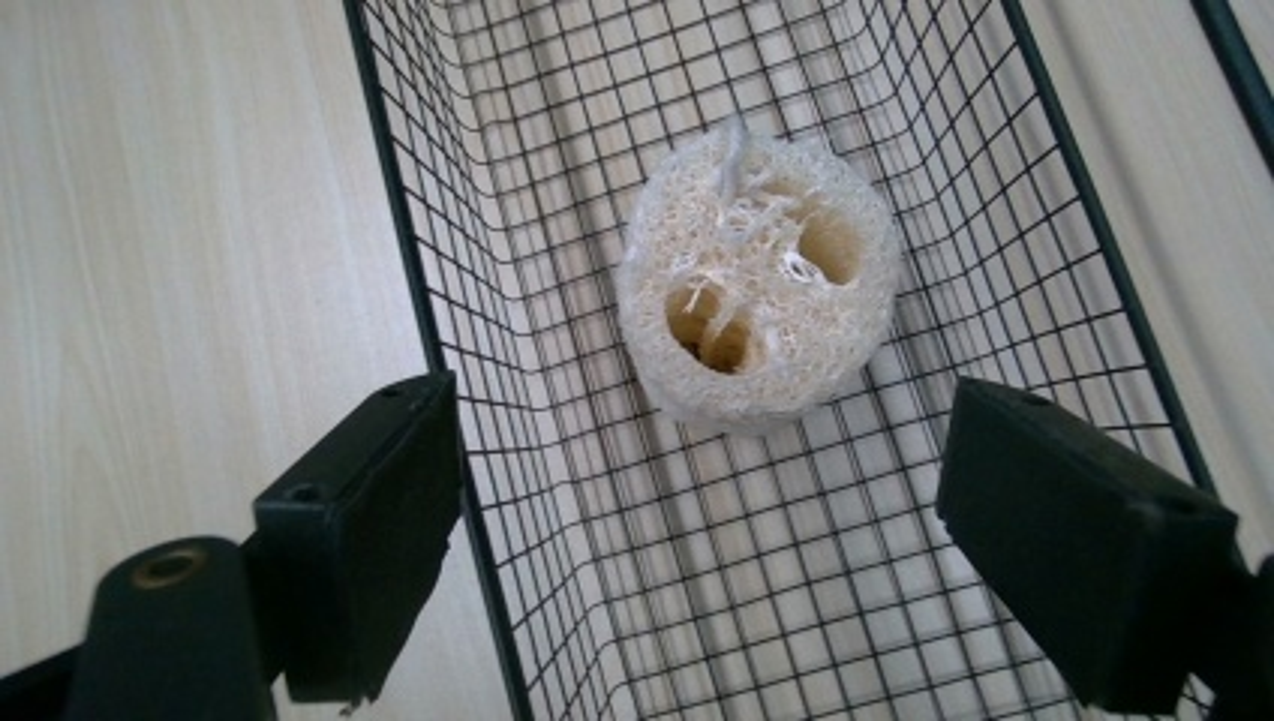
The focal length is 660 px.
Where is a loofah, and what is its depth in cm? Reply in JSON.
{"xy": [758, 268], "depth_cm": 13.8}
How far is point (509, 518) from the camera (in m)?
0.220
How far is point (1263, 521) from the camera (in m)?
0.193
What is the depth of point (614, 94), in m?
0.234
